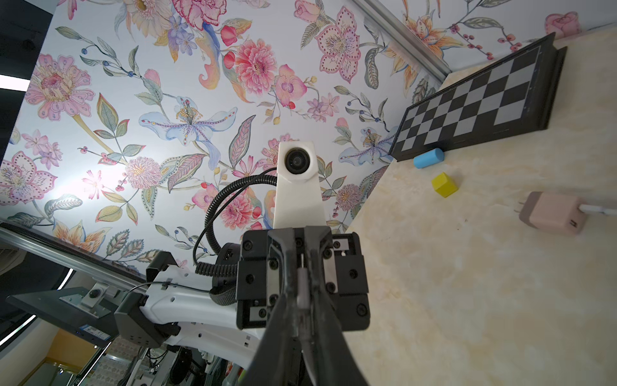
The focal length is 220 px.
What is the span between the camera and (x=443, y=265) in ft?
1.21

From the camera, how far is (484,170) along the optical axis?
1.269ft

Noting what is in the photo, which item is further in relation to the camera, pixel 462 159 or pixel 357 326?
pixel 462 159

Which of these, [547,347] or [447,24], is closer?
[547,347]

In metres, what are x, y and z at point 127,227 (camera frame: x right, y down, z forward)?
(-0.549, 0.126, 0.682)

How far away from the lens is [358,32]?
627mm

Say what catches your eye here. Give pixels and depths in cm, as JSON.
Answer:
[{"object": "pink adapter", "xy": [550, 213], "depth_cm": 25.9}]

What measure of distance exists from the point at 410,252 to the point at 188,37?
73.7 centimetres

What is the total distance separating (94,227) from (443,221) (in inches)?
37.48

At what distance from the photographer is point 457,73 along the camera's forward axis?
583 mm

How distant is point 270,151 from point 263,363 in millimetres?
640

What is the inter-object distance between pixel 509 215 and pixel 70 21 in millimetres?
1013

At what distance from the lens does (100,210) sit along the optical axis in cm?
66.0

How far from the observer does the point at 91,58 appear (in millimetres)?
565

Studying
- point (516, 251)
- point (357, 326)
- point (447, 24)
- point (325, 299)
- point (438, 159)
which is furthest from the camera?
point (447, 24)

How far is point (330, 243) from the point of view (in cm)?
14.5

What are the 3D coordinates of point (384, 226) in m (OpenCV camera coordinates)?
(0.211, 0.098, 0.547)

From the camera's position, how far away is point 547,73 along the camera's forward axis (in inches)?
13.59
